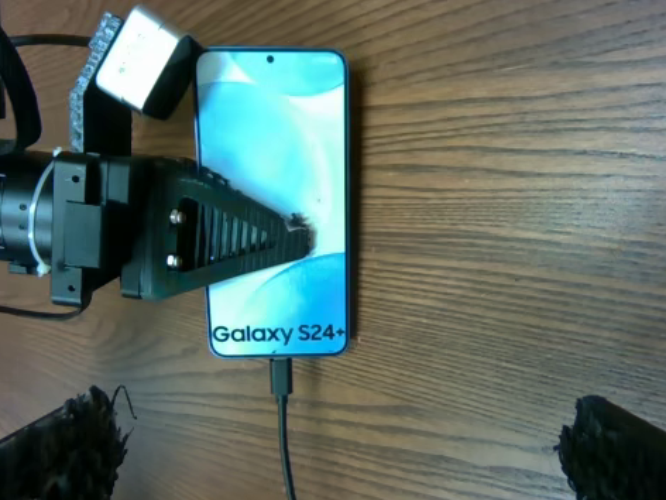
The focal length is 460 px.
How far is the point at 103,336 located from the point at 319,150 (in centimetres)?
30.8

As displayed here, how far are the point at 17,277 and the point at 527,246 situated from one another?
1.841 ft

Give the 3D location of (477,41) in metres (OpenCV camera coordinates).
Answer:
(0.066, -0.095, 0.204)

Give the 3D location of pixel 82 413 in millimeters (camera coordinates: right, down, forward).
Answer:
(-44, 29, 82)

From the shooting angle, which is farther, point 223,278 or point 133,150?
point 133,150

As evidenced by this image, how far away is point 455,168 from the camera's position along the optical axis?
0.708ft

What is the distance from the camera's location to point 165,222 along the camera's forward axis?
0.212 metres

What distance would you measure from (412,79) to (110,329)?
34.3 centimetres

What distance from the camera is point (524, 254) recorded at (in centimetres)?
20.0

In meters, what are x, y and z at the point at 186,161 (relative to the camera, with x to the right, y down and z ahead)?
(-0.071, -0.043, 0.227)

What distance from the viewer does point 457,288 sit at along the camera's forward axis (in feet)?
0.722

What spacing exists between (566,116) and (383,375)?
0.156 meters

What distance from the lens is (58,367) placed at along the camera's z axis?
1.609 ft

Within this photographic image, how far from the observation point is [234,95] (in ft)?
0.756

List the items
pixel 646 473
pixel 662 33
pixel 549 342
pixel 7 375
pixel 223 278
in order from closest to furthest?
pixel 646 473 < pixel 662 33 < pixel 549 342 < pixel 223 278 < pixel 7 375

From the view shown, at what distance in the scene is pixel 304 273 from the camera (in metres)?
0.241

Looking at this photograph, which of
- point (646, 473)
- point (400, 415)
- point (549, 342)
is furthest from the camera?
point (400, 415)

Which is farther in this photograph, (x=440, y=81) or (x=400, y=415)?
(x=400, y=415)

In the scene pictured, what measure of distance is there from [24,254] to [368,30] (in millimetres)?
198

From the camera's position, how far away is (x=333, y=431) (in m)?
0.273

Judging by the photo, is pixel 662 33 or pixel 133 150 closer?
pixel 662 33

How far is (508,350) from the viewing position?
20.8 centimetres
